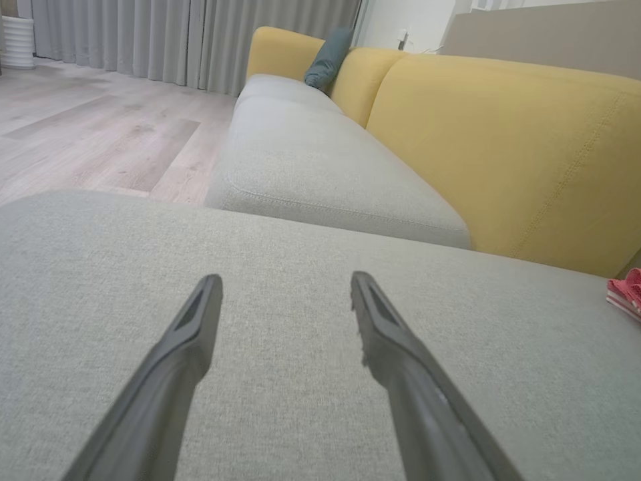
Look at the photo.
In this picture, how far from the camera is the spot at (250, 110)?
about 118.3 cm
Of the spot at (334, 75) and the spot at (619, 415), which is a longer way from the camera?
the spot at (334, 75)
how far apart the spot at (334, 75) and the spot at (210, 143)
about 100.7 cm
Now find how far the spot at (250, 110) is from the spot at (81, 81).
about 227.4 cm
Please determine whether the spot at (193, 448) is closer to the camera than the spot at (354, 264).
yes
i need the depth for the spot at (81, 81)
about 246.4 cm
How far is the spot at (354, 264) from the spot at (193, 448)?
about 24.7 cm
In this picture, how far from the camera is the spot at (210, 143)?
about 191.2 cm
